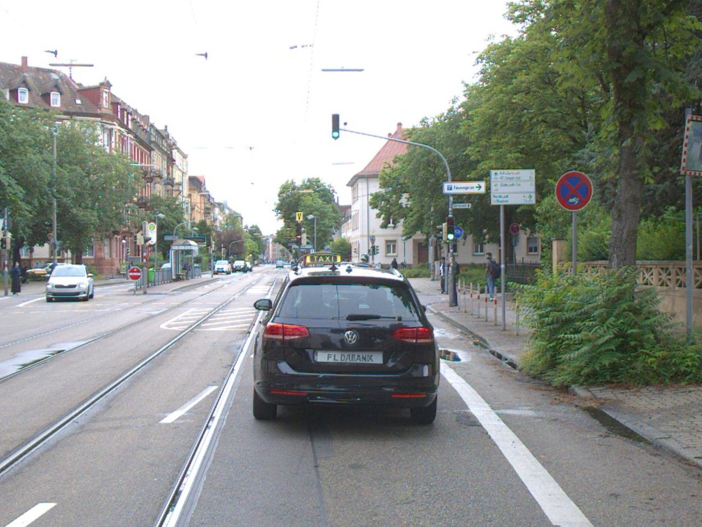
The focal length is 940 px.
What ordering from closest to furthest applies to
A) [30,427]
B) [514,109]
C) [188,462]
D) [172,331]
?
[188,462], [30,427], [172,331], [514,109]

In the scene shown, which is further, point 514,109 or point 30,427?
point 514,109

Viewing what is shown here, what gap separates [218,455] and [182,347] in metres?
9.23

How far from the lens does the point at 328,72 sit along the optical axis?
3663cm

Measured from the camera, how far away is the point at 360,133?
3332 cm

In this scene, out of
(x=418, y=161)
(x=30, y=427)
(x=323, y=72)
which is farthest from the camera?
(x=418, y=161)

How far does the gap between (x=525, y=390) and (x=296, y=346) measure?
15.6ft

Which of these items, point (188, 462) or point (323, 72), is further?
point (323, 72)

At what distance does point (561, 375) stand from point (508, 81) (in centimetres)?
2963

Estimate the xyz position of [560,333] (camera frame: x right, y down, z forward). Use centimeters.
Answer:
(297, 94, 1336)

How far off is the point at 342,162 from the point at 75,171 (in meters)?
19.7

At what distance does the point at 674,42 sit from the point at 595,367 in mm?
6097

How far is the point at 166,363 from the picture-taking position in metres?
14.2

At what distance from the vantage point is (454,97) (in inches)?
2061

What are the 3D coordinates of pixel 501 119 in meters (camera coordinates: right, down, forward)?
(6.49, -5.90, 40.37)

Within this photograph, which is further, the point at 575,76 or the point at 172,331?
the point at 172,331

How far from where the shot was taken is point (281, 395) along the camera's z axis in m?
8.08

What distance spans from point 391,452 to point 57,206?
226ft

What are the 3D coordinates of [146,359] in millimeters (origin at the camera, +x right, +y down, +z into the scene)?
(-3226, 1446, 14860)

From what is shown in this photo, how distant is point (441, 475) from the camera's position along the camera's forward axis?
6959mm

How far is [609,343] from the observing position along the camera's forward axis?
12.3 meters

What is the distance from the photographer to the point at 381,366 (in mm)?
8063

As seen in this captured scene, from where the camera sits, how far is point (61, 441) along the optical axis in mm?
8080
